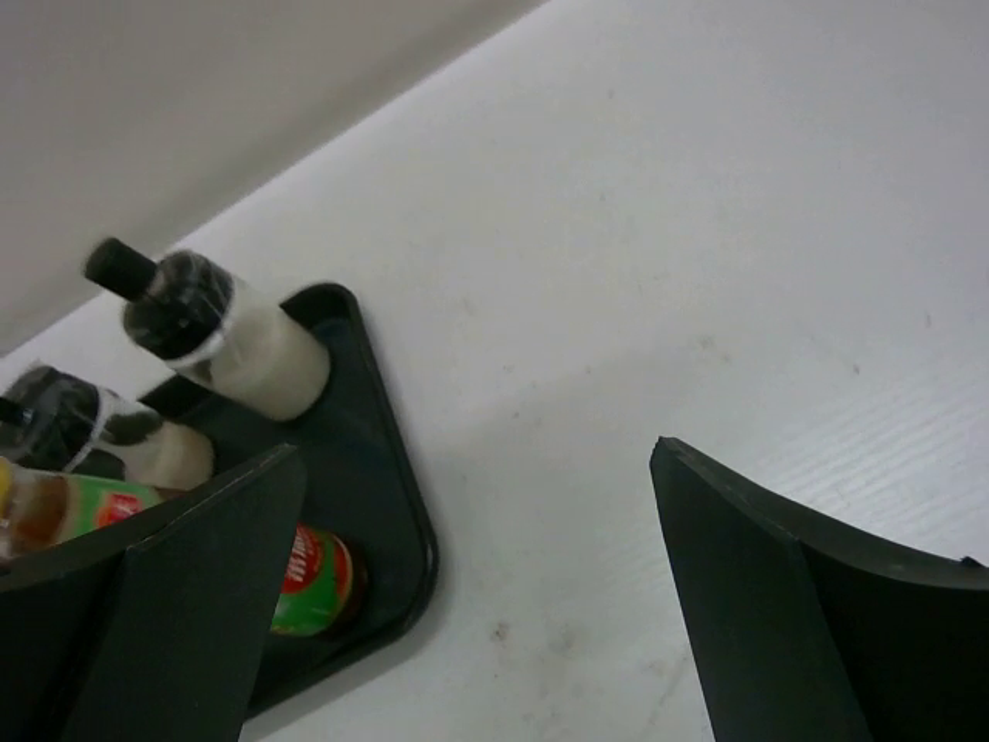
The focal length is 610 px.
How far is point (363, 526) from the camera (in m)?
0.34
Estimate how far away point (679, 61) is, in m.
0.40
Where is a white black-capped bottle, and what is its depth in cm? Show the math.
Pixel: (227, 339)
Edge pixels: (96, 250), (317, 398)
Apparent size = sqrt((317 - 96)^2 + (398 - 250)^2) = 266 px
Physical size: about 14.4 cm
Depth = focal length * physical size / apparent size = 610 * 14.4 / 266 = 33.0 cm
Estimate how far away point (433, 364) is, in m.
0.37
